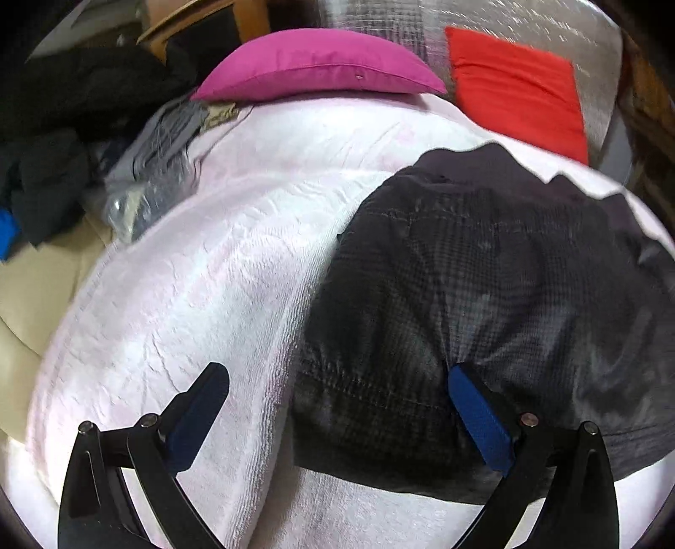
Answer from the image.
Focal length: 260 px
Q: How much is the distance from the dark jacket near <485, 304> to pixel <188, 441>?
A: 14 cm
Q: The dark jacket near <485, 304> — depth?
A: 12 cm
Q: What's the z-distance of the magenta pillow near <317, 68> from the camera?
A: 28 cm
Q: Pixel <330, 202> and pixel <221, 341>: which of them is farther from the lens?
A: Pixel <330, 202>
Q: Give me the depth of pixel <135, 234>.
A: 32 cm
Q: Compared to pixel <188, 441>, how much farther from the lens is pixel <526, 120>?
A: 32 cm
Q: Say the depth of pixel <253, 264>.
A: 24 cm
